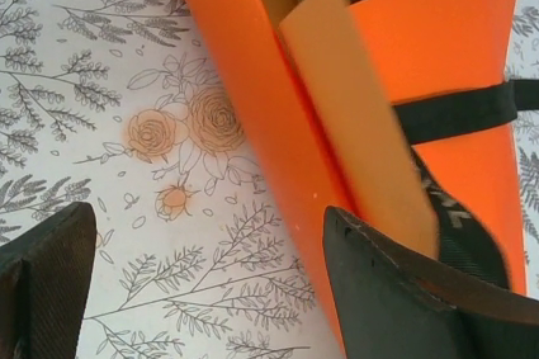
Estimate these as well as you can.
Q1. If the black ribbon at <468, 249> were slid left in the camera's view with the gripper held still, would the two get closer?
A) yes
B) no
A1. A

Q2. If the black ribbon at <468, 249> were slid right in the camera's view with the gripper held still, would the two get closer?
A) yes
B) no
A2. B

Q3. If I push the strap at <457, 113> from its right side, will it move toward the centre or away from the centre of the photo?
A) toward the centre
B) away from the centre
A3. A

Q4. After turning this image 90 degrees to the right, is the strap at <457, 113> in the top or bottom half?
A) bottom
B) top
A4. A

